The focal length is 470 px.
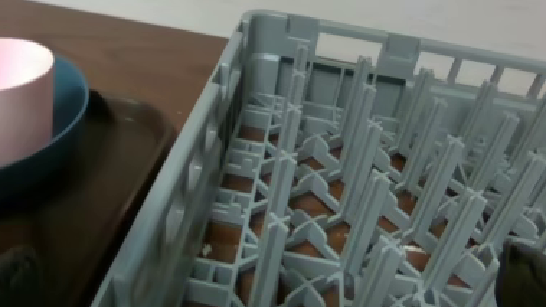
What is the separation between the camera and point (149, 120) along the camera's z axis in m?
0.419

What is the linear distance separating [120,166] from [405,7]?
397 millimetres

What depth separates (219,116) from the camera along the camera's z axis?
312mm

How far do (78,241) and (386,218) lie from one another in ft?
0.728

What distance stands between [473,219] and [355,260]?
7.3cm

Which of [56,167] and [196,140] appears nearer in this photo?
[196,140]

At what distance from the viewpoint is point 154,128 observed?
413 millimetres

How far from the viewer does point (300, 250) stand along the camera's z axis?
32.0cm

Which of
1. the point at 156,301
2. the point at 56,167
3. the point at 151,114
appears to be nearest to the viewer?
the point at 156,301

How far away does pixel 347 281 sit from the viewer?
29.5 centimetres

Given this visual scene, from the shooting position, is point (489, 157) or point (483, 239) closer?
point (483, 239)

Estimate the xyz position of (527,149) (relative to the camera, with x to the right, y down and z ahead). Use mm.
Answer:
(232, -5, 431)

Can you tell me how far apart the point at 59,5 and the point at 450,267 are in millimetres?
585

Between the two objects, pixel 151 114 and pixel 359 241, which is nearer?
pixel 359 241

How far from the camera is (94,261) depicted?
29.0cm

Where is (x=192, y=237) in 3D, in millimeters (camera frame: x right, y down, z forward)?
(-48, 49, 280)

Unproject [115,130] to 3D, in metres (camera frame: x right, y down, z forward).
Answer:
(-0.138, -0.020, 0.405)

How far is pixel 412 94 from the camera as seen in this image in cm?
44.1

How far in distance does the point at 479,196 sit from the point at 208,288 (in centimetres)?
15.9

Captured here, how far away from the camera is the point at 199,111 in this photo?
0.267 meters

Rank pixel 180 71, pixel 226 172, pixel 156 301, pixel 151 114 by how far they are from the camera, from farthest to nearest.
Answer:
pixel 180 71, pixel 151 114, pixel 226 172, pixel 156 301

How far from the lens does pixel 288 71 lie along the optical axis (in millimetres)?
448

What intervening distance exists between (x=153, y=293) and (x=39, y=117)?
16.3cm
